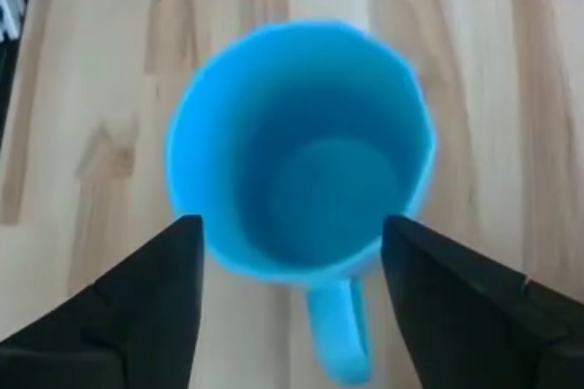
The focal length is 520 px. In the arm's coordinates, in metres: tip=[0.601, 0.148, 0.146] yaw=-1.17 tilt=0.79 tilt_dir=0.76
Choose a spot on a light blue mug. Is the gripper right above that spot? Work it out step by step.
Light blue mug: at (298, 151)
Spot straight below the gripper: (346, 267)
Gap right in the image ≈ -0.033 m
Gap up in the image ≈ 0.066 m
Image right, in the arm's axes = (cos(yaw), sin(yaw)) = (cos(-1.17), sin(-1.17)) = (0.390, -0.921)
Image up, in the arm's axes = (-sin(yaw), cos(yaw)) = (0.921, 0.390)
Move = gap right * image right + gap up * image up = -0.033 * (0.390, -0.921) + 0.066 * (0.921, 0.390) = (0.048, 0.056) m
Target = tip + move = (0.601, 0.148) + (0.048, 0.056) = (0.649, 0.204) m
Length of the move = sqrt(0.048^2 + 0.056^2) = 0.074 m
Lined up (within 0.02 m)? 0.074 >= 0.02, so no
